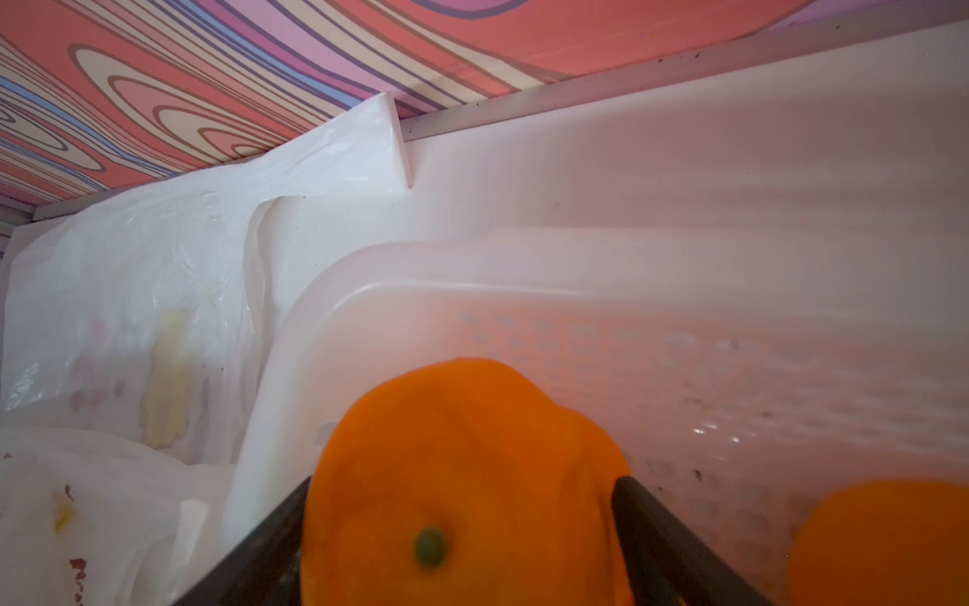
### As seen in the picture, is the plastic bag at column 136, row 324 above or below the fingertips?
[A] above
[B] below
A

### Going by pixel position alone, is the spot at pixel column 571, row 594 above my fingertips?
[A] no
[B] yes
A

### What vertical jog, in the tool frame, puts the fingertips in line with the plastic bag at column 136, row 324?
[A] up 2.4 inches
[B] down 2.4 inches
B

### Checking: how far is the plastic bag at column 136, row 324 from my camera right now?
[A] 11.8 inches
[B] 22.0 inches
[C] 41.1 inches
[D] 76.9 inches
A

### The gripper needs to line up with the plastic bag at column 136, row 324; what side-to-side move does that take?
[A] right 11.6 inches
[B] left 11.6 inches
B

